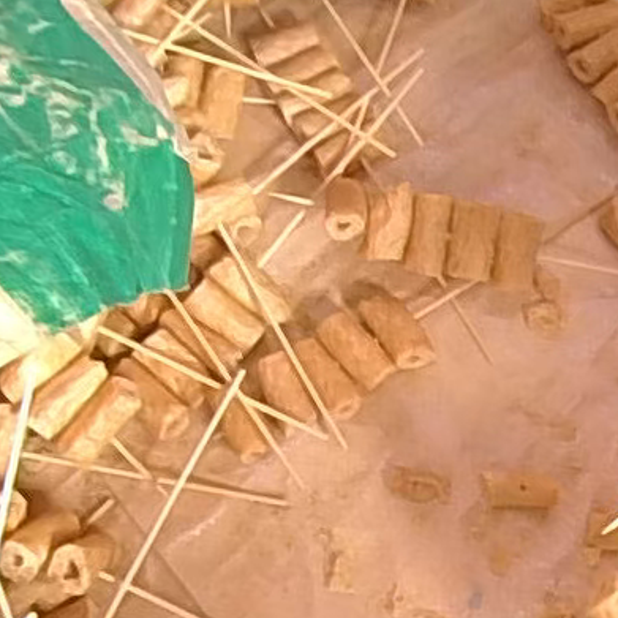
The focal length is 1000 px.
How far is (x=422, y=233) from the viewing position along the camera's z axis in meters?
0.470

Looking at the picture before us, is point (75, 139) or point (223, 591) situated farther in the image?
point (223, 591)

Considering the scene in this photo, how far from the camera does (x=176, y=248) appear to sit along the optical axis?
365 millimetres

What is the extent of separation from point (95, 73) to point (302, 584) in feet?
0.767

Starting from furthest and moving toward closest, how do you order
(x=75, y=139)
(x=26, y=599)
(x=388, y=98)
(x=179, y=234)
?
(x=388, y=98) → (x=26, y=599) → (x=179, y=234) → (x=75, y=139)

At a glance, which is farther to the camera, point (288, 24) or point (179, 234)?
point (288, 24)

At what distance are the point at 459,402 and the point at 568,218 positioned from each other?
0.112m

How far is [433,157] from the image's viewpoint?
20.37 inches

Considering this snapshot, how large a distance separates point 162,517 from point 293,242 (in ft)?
0.488

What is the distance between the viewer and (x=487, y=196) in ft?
1.670

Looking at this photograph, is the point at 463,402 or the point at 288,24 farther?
the point at 288,24

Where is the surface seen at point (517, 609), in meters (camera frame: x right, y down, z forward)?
(0.090, 0.129, 0.426)

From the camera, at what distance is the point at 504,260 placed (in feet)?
1.538

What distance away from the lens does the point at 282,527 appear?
45.3cm

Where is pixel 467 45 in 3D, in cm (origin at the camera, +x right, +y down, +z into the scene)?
(8.7, -14.6, 54.3)

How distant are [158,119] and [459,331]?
0.622ft

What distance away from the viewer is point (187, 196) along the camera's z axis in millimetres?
366

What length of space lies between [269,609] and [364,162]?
0.222 meters

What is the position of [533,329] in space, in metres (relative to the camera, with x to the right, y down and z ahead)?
(0.108, 0.010, 0.474)

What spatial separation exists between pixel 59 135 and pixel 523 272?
0.799 ft

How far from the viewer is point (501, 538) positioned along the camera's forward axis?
439mm

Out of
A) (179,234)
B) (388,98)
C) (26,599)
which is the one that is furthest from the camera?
(388,98)

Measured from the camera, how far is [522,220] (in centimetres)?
46.4
